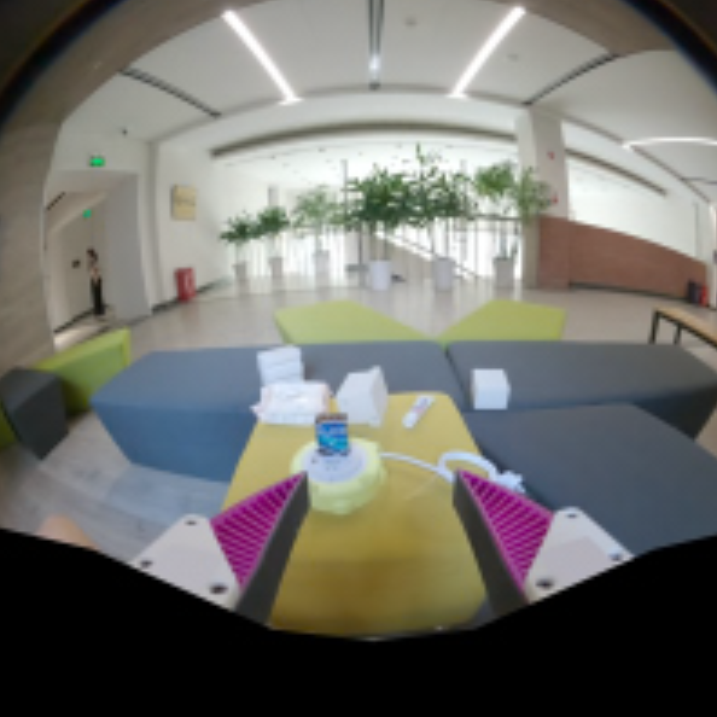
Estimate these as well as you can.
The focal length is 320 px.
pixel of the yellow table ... <374, 566>
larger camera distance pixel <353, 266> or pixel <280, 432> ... pixel <353, 266>
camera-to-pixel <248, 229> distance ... 556 centimeters
